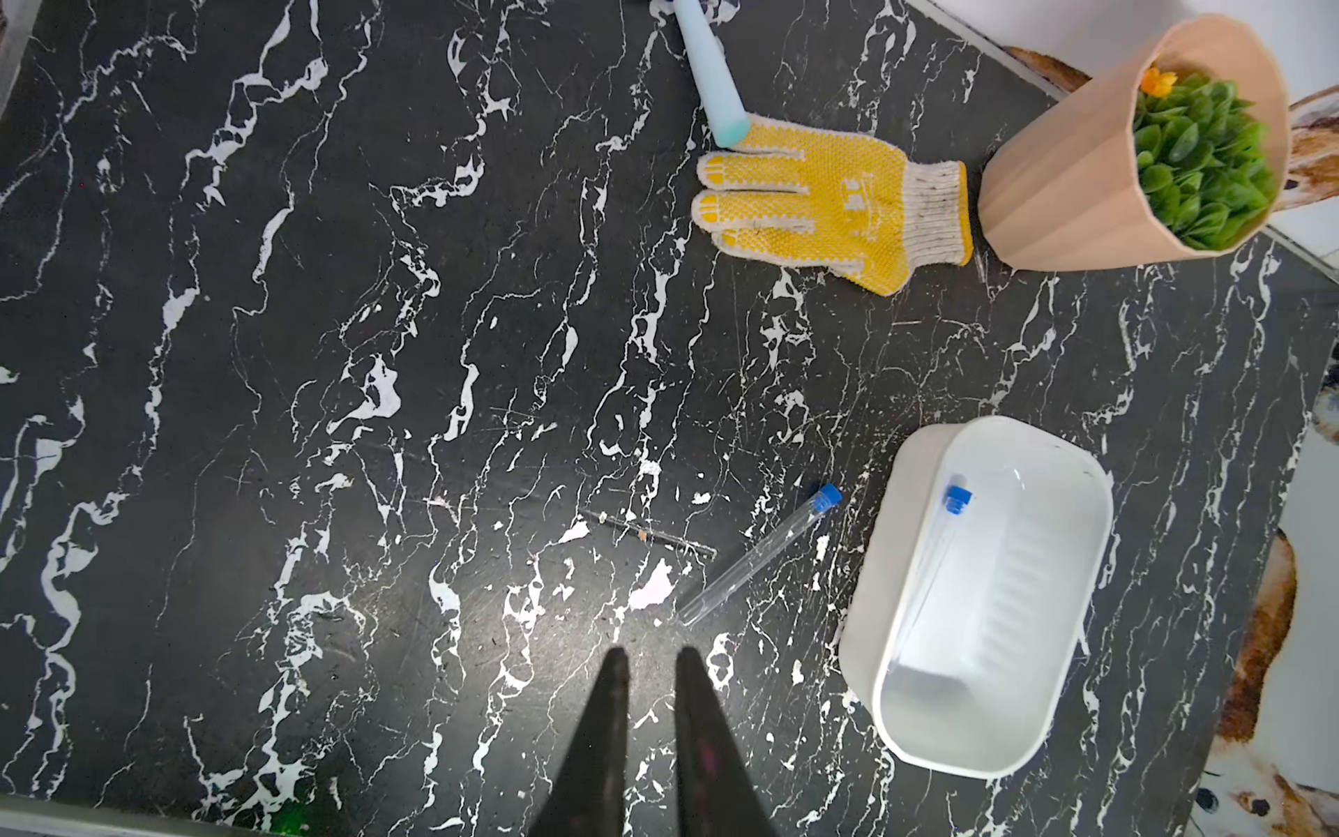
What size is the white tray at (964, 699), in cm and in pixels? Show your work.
True size ≈ 24.8 cm
Edges: (921, 765), (1023, 424)
Size in the image = √((1023 − 921)² + (765 − 424)²) = 356 px
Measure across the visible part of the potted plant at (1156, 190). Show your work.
True size ≈ 12.8 cm
Edges: (1087, 83), (1200, 257)
Size in the image = √((1200 − 1087)² + (257 − 83)²) = 207 px
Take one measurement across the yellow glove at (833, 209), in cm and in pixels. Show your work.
True size ≈ 10.3 cm
Edges: (819, 265), (854, 134)
Size in the image = √((854 − 819)² + (265 − 134)²) = 136 px
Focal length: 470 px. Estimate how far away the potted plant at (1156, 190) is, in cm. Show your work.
Distance = focal length × true size / size in the image = 470 × 12.8 / 207 = 29.1 cm
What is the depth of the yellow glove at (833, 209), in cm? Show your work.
Distance = focal length × true size / size in the image = 470 × 10.3 / 136 = 35.6 cm
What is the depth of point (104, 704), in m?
0.292
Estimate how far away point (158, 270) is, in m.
0.286
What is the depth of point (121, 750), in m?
0.295
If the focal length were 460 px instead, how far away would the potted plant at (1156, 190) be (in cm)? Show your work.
Distance = focal length × true size / size in the image = 460 × 12.8 / 207 = 28.4 cm
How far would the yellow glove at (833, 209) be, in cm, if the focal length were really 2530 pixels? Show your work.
Distance = focal length × true size / size in the image = 2530 × 10.3 / 136 = 191.6 cm
